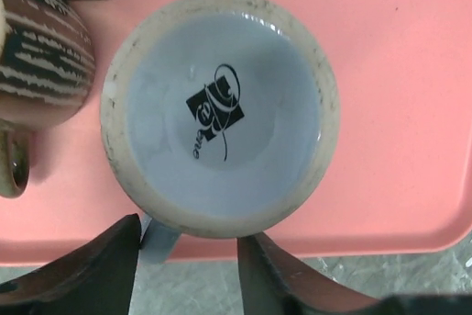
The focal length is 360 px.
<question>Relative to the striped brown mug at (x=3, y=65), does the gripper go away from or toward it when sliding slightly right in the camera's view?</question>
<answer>away from</answer>
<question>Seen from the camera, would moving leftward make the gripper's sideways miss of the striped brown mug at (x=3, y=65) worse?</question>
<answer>no</answer>
